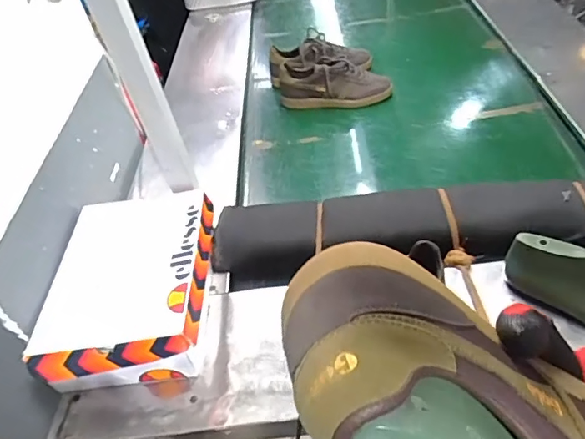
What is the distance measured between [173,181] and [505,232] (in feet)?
2.003

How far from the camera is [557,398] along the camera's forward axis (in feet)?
0.730

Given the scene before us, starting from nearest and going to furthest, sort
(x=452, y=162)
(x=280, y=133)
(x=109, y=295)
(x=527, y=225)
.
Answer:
(x=109, y=295) < (x=527, y=225) < (x=452, y=162) < (x=280, y=133)

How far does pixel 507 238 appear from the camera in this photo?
2.862 ft

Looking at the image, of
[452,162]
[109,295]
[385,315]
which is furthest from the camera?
[452,162]

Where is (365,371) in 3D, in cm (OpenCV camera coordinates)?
(2.4, 5.1, 16.1)

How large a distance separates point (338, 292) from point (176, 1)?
1.932m

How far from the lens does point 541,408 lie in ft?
0.685

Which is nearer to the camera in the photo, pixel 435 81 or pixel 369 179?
pixel 369 179

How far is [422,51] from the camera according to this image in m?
1.377

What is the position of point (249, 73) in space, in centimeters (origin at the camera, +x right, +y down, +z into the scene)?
(-13.1, -45.4, 152.7)

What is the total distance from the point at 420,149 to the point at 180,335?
0.693 metres

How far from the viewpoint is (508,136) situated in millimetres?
1092

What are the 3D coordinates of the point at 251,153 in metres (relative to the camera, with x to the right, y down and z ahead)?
(-0.099, -0.164, 1.207)

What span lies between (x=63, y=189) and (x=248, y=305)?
375mm

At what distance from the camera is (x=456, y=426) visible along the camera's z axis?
0.565ft

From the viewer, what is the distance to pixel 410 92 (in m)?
1.313

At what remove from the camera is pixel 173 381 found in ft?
2.463

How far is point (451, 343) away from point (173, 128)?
70.8cm

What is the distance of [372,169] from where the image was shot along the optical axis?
43.61 inches

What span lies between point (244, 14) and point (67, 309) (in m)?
1.368

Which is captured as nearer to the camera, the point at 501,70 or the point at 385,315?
the point at 385,315

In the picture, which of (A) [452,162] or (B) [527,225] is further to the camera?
(A) [452,162]
